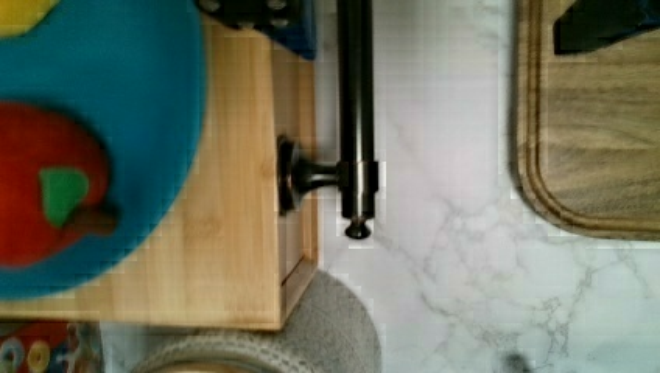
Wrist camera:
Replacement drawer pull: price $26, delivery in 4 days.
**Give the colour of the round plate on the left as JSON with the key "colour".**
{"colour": "blue"}

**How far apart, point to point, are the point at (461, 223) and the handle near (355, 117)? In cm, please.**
14.1 cm

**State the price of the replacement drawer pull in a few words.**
$26

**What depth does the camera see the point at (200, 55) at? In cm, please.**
22.7 cm

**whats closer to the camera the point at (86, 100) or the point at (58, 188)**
The point at (58, 188)

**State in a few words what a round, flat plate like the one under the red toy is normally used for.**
Serving or holding food

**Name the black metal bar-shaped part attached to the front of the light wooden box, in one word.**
Handle

